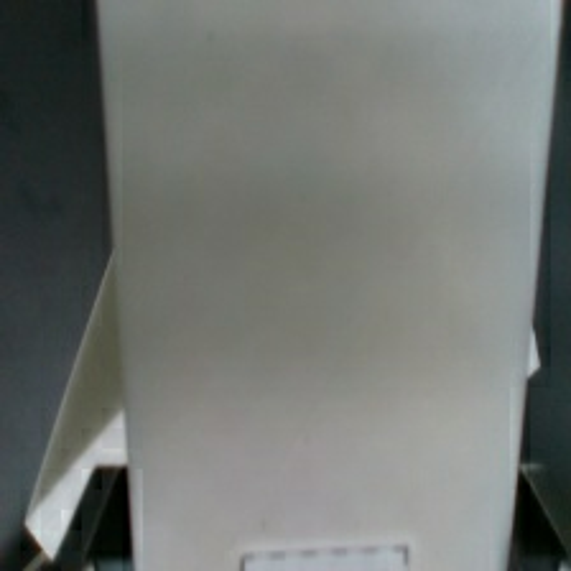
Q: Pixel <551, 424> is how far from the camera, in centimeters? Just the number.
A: 30.5
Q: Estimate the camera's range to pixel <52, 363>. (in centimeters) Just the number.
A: 23.1
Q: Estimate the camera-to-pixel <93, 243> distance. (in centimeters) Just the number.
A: 22.0
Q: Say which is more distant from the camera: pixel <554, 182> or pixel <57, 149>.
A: pixel <554, 182>
